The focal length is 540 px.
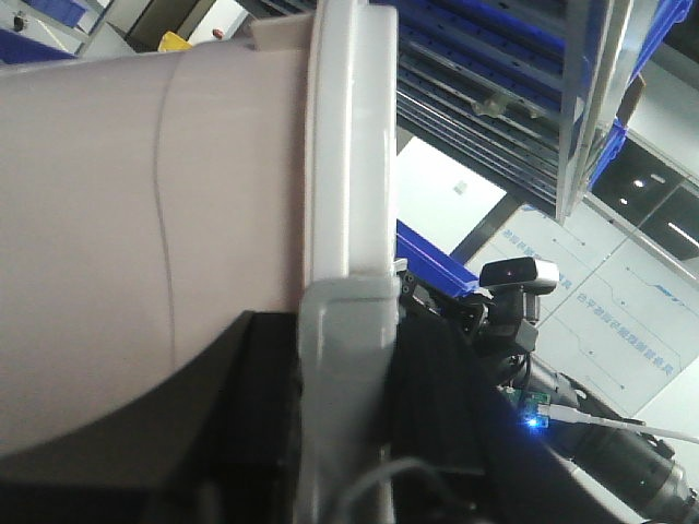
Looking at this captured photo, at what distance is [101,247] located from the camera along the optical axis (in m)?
0.112

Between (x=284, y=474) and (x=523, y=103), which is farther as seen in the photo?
(x=523, y=103)

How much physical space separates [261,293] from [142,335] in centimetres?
2.6

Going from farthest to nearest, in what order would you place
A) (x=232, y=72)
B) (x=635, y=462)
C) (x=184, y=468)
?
(x=635, y=462), (x=232, y=72), (x=184, y=468)

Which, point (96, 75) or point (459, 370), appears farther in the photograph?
point (96, 75)

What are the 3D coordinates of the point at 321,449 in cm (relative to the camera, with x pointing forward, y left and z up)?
(10.0, 0.3, -3.9)

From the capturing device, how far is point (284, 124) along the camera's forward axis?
0.110 m

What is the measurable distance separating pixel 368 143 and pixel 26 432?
9.2 cm

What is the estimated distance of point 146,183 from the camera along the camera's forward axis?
11.2 centimetres

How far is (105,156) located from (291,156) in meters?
0.039

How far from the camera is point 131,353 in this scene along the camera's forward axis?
4.42 inches

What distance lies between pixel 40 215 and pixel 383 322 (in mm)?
74

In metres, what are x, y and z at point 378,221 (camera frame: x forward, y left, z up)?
(0.099, -0.008, 0.003)

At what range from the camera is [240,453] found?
0.243 feet

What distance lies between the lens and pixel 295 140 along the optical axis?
110 mm

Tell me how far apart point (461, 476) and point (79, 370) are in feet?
0.261

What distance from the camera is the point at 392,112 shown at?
4.19 inches

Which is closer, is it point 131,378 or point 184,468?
point 184,468

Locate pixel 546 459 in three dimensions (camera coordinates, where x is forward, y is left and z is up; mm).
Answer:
(74, -28, -30)

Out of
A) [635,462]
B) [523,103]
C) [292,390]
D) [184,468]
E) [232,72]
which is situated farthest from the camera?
[523,103]

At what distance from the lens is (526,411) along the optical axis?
0.436 m

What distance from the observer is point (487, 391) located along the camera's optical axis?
90 millimetres
